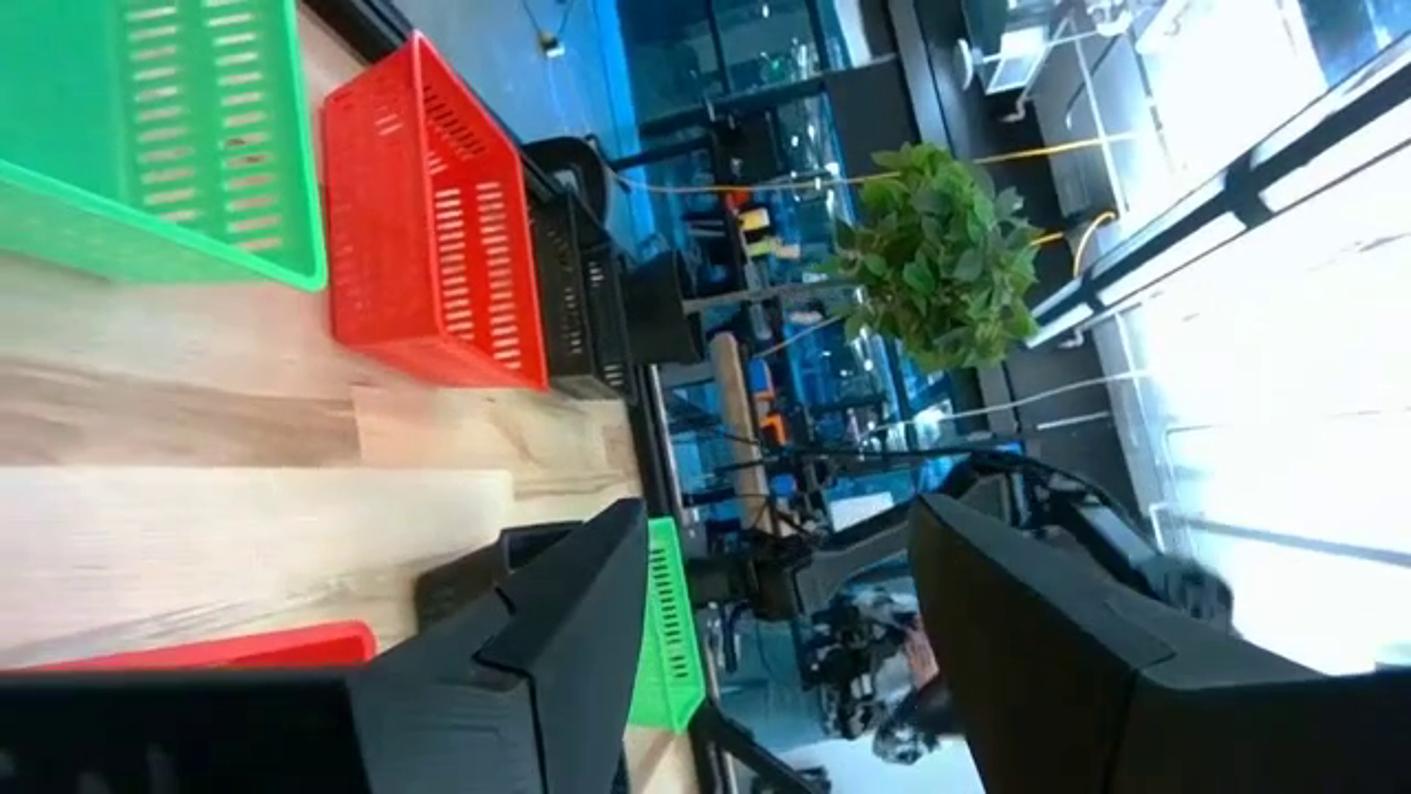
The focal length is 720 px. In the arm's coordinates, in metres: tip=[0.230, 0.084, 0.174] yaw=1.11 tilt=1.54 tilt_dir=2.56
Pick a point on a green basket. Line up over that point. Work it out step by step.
Green basket: pixel (159, 186)
Going straight down, the gripper lands: left of the picture
Error right in the picture: about -0.068 m, after correcting for the viewing angle (in raw pixels, the point is right of the landing spot)
Error up in the picture: about 0.142 m
Picture right, in the arm's axes = (cos(yaw), sin(yaw)) = (cos(1.11), sin(1.11)) = (0.445, 0.896)
Picture up, in the arm's axes = (-sin(yaw), cos(yaw)) = (-0.896, 0.445)
Move = error right * picture right + error up * picture up = -0.068 * (0.445, 0.896) + 0.142 * (-0.896, 0.445) = (-0.157, 0.002) m
Target = tip + move = (0.230, 0.084) + (-0.157, 0.002) = (0.073, 0.086) m
Distance to move = sqrt((-0.157)^2 + 0.002^2) = 0.157 m
Lined up to begin with (within 0.02 m)? 0.157 >= 0.02, so no
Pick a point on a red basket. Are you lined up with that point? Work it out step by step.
Red basket: pixel (433, 290)
Going straight down, the gripper lands: left of the picture
Error right in the picture: about -0.003 m
Error up in the picture: about 0.196 m
Picture right, in the arm's axes = (cos(yaw), sin(yaw)) = (cos(1.11), sin(1.11)) = (0.445, 0.896)
Picture up, in the arm's axes = (-sin(yaw), cos(yaw)) = (-0.896, 0.445)
Move = error right * picture right + error up * picture up = -0.003 * (0.445, 0.896) + 0.196 * (-0.896, 0.445) = (-0.177, 0.085) m
Target = tip + move = (0.230, 0.084) + (-0.177, 0.085) = (0.053, 0.169) m
Distance to move = sqrt((-0.177)^2 + 0.085^2) = 0.196 m
Lined up (within 0.02 m)? 0.196 >= 0.02, so no
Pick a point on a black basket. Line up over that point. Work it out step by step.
Black basket: pixel (585, 365)
Going straight down, the gripper lands: left of the picture
Error right in the picture: about 0.119 m
Error up in the picture: about 0.391 m
Picture right, in the arm's axes = (cos(yaw), sin(yaw)) = (cos(1.11), sin(1.11)) = (0.445, 0.896)
Picture up, in the arm's axes = (-sin(yaw), cos(yaw)) = (-0.896, 0.445)
Move = error right * picture right + error up * picture up = 0.119 * (0.445, 0.896) + 0.391 * (-0.896, 0.445) = (-0.297, 0.281) m
Target = tip + move = (0.230, 0.084) + (-0.297, 0.281) = (-0.067, 0.365) m
Distance to move = sqrt((-0.297)^2 + 0.281^2) = 0.409 m
Lined up to begin with (within 0.02 m)? 0.409 >= 0.02, so no
